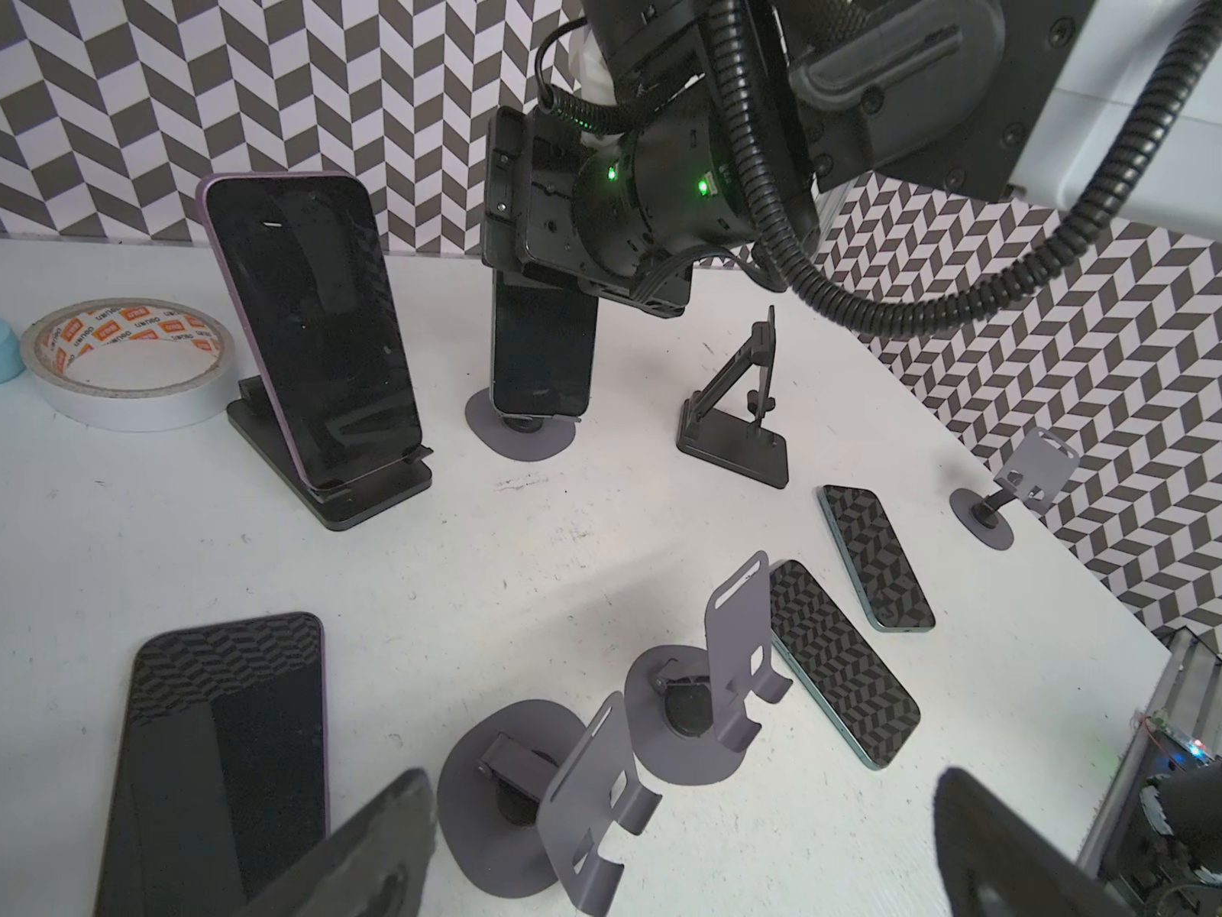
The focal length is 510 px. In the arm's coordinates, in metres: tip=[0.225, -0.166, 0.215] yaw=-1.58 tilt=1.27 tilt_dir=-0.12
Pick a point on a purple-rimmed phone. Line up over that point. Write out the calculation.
Purple-rimmed phone: at (314, 333)
Going straight down, the gripper lands: below the image
Error right in the image ~ -0.165 m
Error up in the image ~ 0.214 m
Image right, in the arm's axes = (cos(yaw), sin(yaw)) = (cos(-1.58), sin(-1.58)) = (-0.009, -1.000)
Image up, in the arm's axes = (-sin(yaw), cos(yaw)) = (1.000, -0.009)
Move = error right * image right + error up * image up = -0.165 * (-0.009, -1.000) + 0.214 * (1.000, -0.009) = (0.215, 0.163) m
Target = tip + move = (0.225, -0.166) + (0.215, 0.163) = (0.440, -0.003) m
Length of the move = sqrt(0.215**2 + 0.163**2) = 0.270 m
Lined up to begin with (within 0.02 m)? 0.270 >= 0.02, so no
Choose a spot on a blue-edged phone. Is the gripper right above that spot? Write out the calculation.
Blue-edged phone: at (543, 348)
Going straight down, the gripper lands: below the image
Error right in the image ~ -0.057 m
Error up in the image ~ 0.301 m
Image right, in the arm's axes = (cos(yaw), sin(yaw)) = (cos(-1.58), sin(-1.58)) = (-0.009, -1.000)
Image up, in the arm's axes = (-sin(yaw), cos(yaw)) = (1.000, -0.009)
Move = error right * image right + error up * image up = -0.057 * (-0.009, -1.000) + 0.301 * (1.000, -0.009) = (0.302, 0.054) m
Target = tip + move = (0.225, -0.166) + (0.302, 0.054) = (0.527, -0.112) m
Length of the move = sqrt(0.302**2 + 0.054**2) = 0.307 m
Lined up (within 0.02 m)? 0.307 >= 0.02, so no
